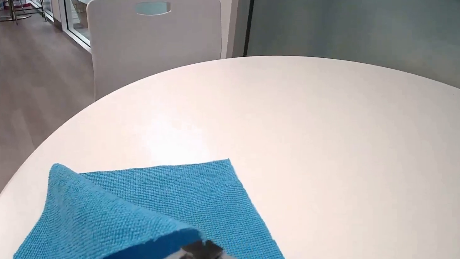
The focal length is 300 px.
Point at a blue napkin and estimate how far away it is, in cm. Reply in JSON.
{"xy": [105, 225], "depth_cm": 15.6}
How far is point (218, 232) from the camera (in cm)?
22.6
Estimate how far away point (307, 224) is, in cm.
24.2
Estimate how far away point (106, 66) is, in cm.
89.4
